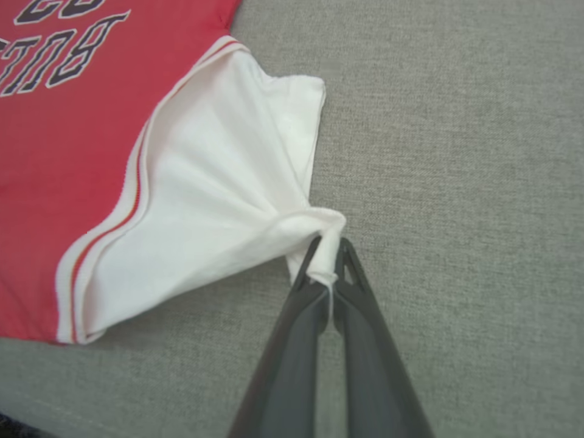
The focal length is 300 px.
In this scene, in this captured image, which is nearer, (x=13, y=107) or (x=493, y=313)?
(x=493, y=313)

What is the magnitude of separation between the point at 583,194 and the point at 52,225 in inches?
9.78

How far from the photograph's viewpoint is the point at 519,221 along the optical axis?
122mm

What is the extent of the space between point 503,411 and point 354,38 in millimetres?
190

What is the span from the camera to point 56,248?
0.144 m

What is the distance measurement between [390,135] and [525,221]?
0.236 ft

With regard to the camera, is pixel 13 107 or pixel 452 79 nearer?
pixel 452 79

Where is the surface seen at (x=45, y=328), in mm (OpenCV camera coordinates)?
(-109, 49, 139)

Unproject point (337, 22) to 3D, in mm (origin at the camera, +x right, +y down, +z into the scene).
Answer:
(27, -114, 169)

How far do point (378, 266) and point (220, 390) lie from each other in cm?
8.5

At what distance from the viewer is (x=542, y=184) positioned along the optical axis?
4.89 inches

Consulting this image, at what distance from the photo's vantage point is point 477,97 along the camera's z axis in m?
0.141

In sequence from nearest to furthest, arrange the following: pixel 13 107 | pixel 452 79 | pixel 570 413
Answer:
pixel 570 413 < pixel 452 79 < pixel 13 107

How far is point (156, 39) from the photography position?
18.4 centimetres

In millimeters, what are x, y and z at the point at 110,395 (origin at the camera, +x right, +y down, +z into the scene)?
(-80, 78, 136)

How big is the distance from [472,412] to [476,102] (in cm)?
13.9

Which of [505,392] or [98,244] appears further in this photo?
[98,244]

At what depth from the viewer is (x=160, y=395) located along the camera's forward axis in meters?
0.132

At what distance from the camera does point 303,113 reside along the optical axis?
0.151m

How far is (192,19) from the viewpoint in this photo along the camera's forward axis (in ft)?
0.610

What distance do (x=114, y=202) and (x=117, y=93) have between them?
6.9cm

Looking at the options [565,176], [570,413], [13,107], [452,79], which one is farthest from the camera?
[13,107]

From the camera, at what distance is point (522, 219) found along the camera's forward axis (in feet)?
0.399
